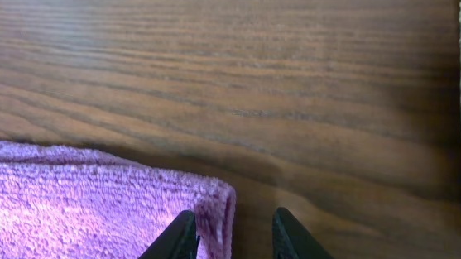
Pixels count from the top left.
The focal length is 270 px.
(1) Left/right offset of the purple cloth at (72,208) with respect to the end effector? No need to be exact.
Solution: The lateral offset of the purple cloth at (72,208) from the gripper fingertips is 8 centimeters to the left.
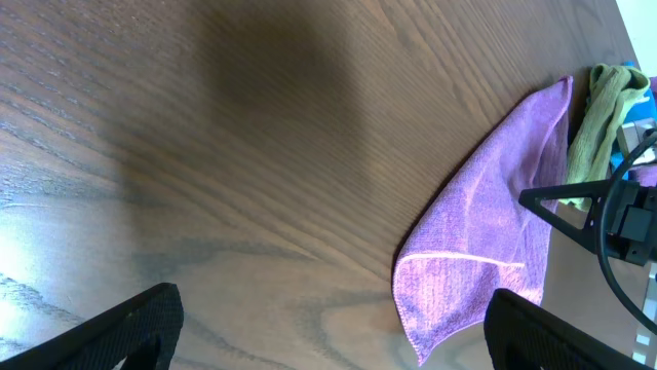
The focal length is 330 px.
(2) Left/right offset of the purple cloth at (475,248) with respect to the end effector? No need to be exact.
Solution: The lateral offset of the purple cloth at (475,248) from the gripper fingertips is 14 centimeters to the right.
